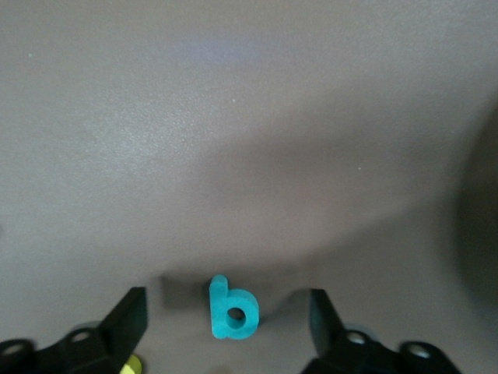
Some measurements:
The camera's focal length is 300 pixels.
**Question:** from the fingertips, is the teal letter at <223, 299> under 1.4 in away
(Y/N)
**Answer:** Y

